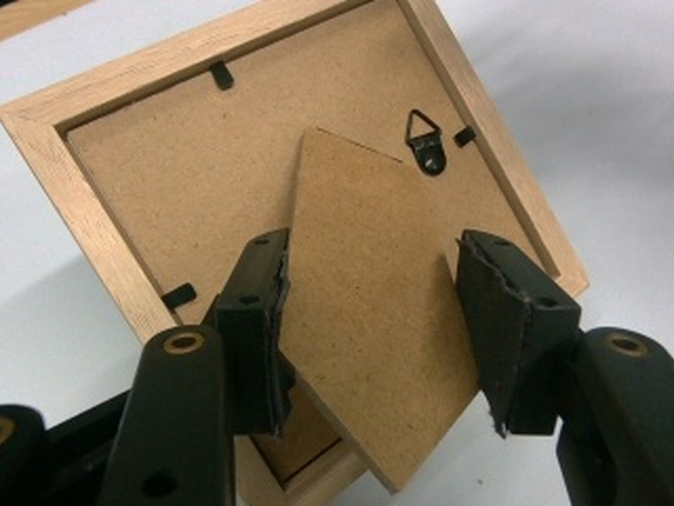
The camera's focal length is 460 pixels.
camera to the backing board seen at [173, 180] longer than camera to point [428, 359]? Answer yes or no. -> yes
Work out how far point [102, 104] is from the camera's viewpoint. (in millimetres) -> 97 millimetres
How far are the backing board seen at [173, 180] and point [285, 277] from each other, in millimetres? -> 44 millimetres
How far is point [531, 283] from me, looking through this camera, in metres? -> 0.073 metres
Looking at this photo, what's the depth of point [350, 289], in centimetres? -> 8.1 centimetres
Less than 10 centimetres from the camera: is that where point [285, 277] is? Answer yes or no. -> yes
